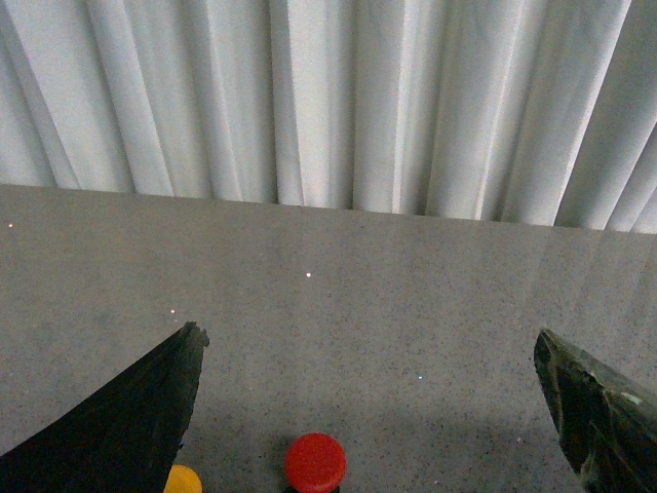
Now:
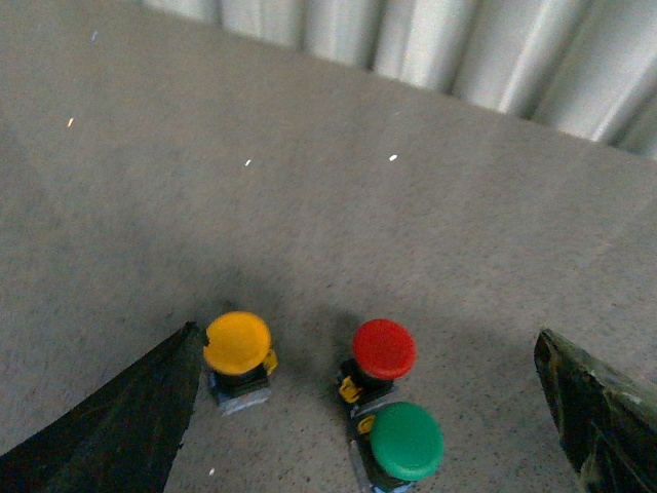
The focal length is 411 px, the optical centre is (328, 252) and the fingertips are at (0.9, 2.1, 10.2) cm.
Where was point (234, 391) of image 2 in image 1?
out of view
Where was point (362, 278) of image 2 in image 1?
[298, 397]
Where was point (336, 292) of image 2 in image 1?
[273, 418]
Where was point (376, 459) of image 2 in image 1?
out of view
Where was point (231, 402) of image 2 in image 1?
out of view
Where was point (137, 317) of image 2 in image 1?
out of view
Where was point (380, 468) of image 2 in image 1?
out of view
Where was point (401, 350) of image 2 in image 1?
[332, 460]
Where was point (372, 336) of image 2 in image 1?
[301, 453]
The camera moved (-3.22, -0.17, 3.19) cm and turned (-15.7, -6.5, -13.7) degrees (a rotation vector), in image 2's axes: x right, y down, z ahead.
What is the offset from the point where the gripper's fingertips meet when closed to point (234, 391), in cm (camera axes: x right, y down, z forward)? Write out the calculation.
Match in image 1: out of view, so can't triangulate
Estimated depth ≈ 24.7 cm
Right of the camera = (x − centre x) × depth ÷ focal length = (234 − 328) × 24.7 ÷ 411 = -5.6 cm
Down from the camera = (y − centre y) × depth ÷ focal length = (391 − 252) × 24.7 ÷ 411 = 8.4 cm
From the fingertips = (right, down, depth) − fingertips = (-5.6, 8.4, 24.7) − (0.9, 2.1, 10.2) = (-6.5, 6.3, 14.5) cm
Between the fingers? no
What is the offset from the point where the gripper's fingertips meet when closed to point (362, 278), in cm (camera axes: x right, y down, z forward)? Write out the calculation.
Match in image 1: (298, 397)
Lens distortion: small
Corrected for the turn = (298, 397) rotated by (15.7, 6.5, 13.7) degrees = (326, 274)
Shift in x = 326 − 362 = -36 px
Pixels from centre = 326 − 328 = -2 px
Depth = (focal length × move right − pixels from centre × move ahead) ÷ shift = (411 × (-3.22) − (-2) × 3.19) ÷ (-36) = (-1323.42 − (-6.38)) ÷ (-36) = -1317.04 ÷ (-36) = 36.6 cm
Right of the camera = (x − centre x) × depth ÷ focal length = (362 − 328) × 36.6 ÷ 411 = 3.0 cm
Down from the camera = (y − centre y) × depth ÷ focal length = (278 − 252) × 36.6 ÷ 411 = 2.3 cm
From the fingertips = (right, down, depth) − fingertips = (3.0, 2.3, 36.6) − (0.9, 2.1, 10.2) = (2.1, 0.2, 26.4) cm
Between the fingers? no
